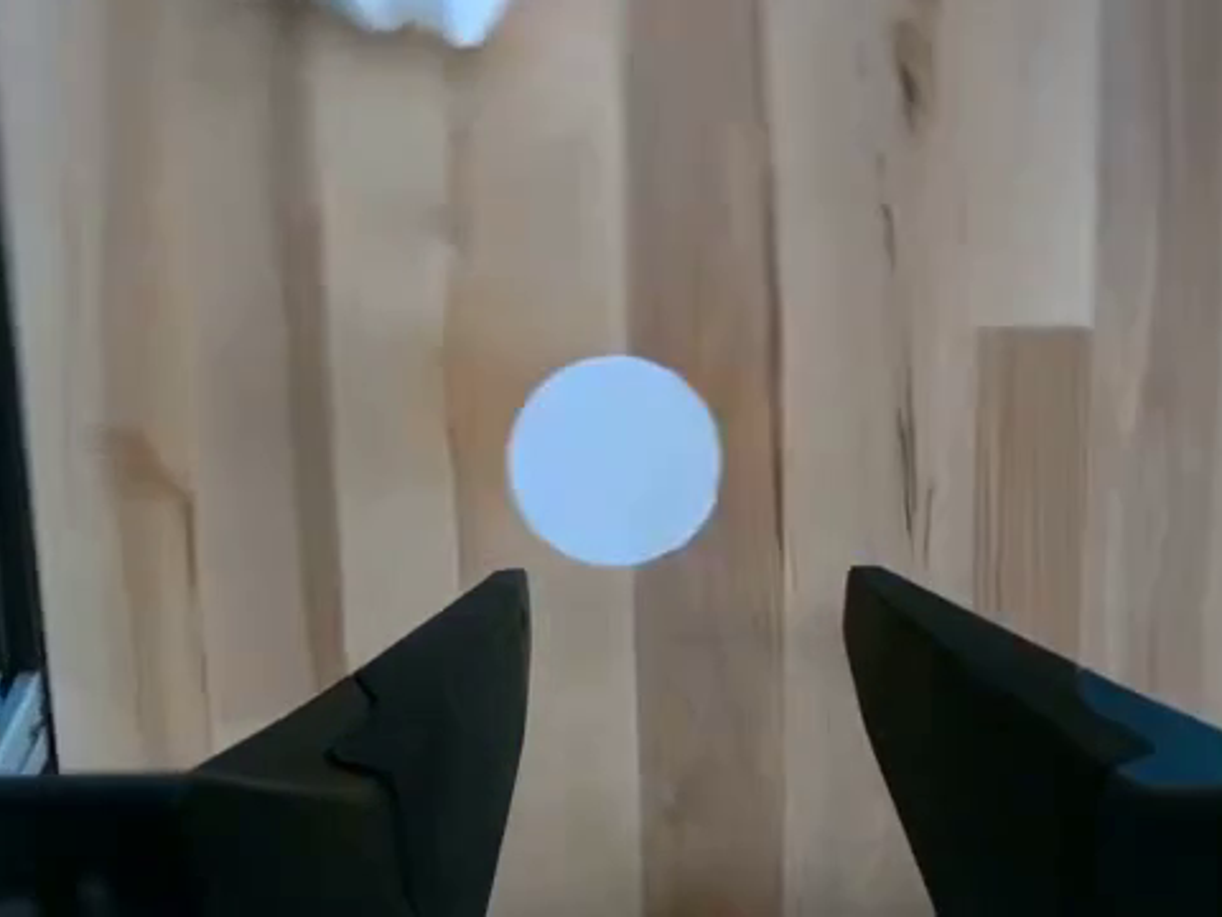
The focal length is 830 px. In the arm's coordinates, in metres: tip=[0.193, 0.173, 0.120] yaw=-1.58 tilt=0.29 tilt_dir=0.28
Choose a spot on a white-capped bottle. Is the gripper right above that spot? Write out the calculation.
White-capped bottle: at (612, 459)
Spot straight below the gripper: (698, 525)
Error right in the picture ~ -0.018 m
Error up in the picture ~ 0.014 m
Picture right, in the arm's axes = (cos(yaw), sin(yaw)) = (cos(-1.58), sin(-1.58)) = (-0.009, -1.000)
Picture up, in the arm's axes = (-sin(yaw), cos(yaw)) = (1.000, -0.009)
Move = error right * picture right + error up * picture up = -0.018 * (-0.009, -1.000) + 0.014 * (1.000, -0.009) = (0.014, 0.018) m
Goal = tip + move = (0.193, 0.173) + (0.014, 0.018) = (0.207, 0.191) m
Length of the move = sqrt(0.014**2 + 0.018**2) = 0.023 m
Lined up (within 0.02 m)? 0.023 >= 0.02, so no
